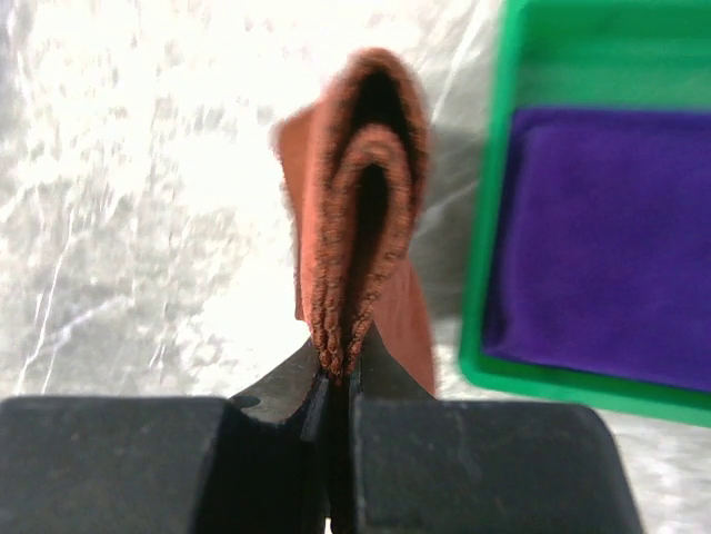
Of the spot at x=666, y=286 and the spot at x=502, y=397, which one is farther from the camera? The spot at x=502, y=397
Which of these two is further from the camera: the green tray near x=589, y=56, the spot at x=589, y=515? The green tray near x=589, y=56
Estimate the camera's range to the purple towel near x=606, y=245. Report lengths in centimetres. 25.9 cm
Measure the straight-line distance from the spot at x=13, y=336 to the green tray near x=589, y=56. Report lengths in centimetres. 58.7 cm
